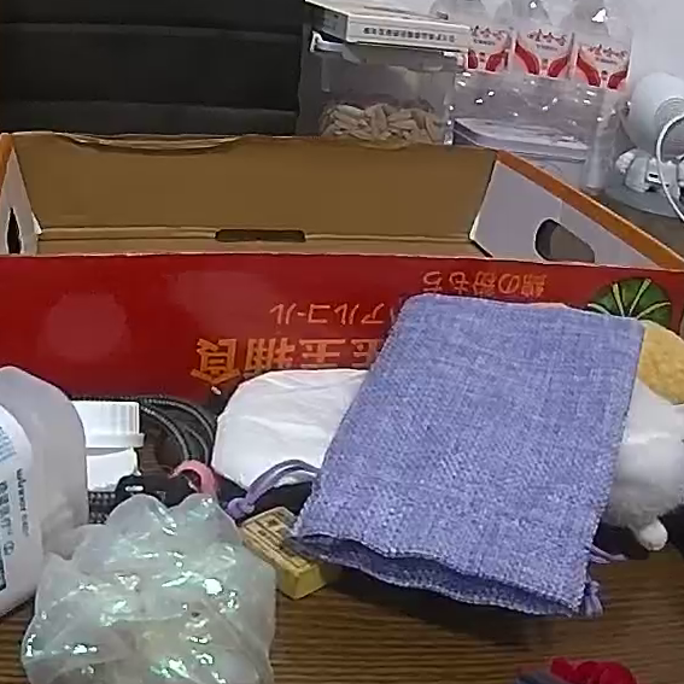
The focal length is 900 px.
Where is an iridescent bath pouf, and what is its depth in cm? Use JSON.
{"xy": [147, 619], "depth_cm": 20.4}
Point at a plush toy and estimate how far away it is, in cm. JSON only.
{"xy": [666, 438], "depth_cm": 27.8}
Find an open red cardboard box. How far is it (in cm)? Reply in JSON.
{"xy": [322, 311], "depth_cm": 35.3}
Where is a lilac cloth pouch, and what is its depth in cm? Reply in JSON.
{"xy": [473, 450], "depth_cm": 27.6}
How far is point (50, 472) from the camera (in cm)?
24.4
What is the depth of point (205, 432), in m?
0.323
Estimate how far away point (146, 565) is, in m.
0.214
